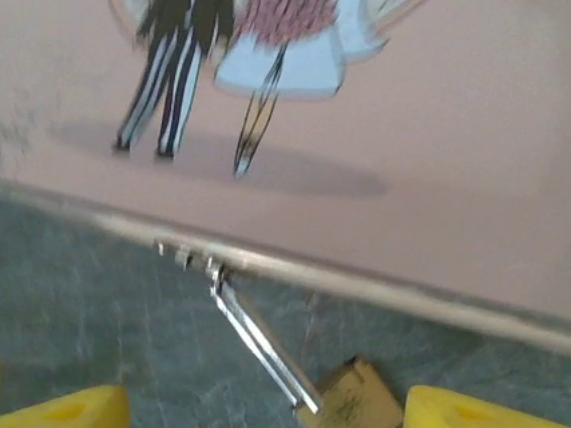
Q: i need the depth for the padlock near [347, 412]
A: 17.1 centimetres
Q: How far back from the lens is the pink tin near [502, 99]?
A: 11.4 centimetres
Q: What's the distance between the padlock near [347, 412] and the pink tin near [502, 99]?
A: 10.9 centimetres
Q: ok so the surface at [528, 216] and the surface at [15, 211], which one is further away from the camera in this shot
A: The surface at [15, 211]
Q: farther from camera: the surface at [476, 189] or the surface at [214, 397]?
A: The surface at [214, 397]
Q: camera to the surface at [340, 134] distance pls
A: 12.4 centimetres
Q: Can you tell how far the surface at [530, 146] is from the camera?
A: 11.0 centimetres
